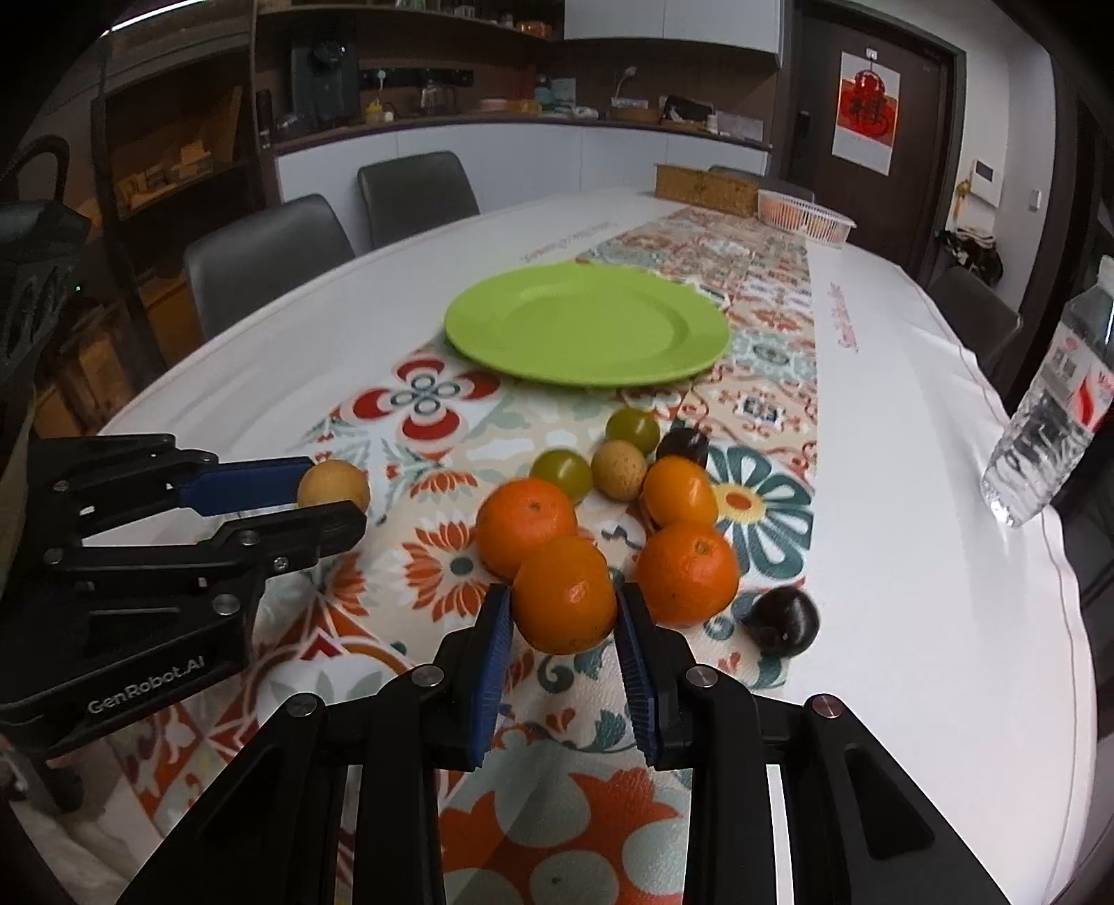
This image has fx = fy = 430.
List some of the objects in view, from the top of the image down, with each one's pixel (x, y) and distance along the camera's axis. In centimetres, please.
- brown woven basket: [736, 195], 80.4 cm
- gray chair: [406, 197], 90.3 cm
- white plastic basket: [785, 212], 74.0 cm
- gray chair: [248, 263], 60.5 cm
- green plate: [565, 324], 31.9 cm
- dark purple round fruit: [691, 444], 19.3 cm
- dark purple round fruit: [783, 621], 13.6 cm

